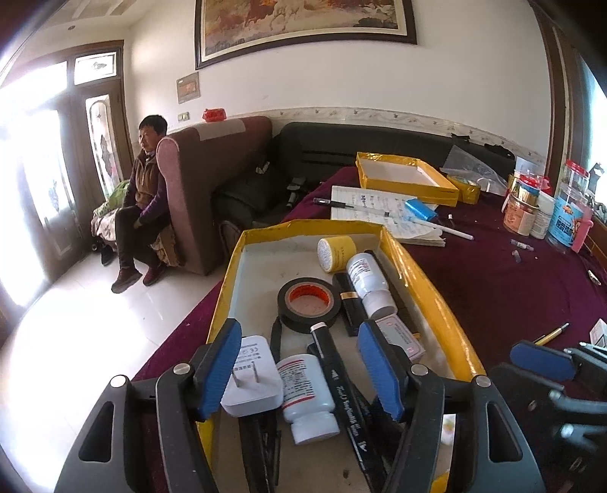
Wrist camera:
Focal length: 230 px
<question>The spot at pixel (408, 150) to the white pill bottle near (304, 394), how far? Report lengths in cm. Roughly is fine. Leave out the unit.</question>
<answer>157</answer>
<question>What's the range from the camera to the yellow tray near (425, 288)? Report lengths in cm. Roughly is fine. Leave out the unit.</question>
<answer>20</answer>
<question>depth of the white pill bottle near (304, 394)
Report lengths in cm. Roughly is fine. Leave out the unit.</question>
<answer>13</answer>
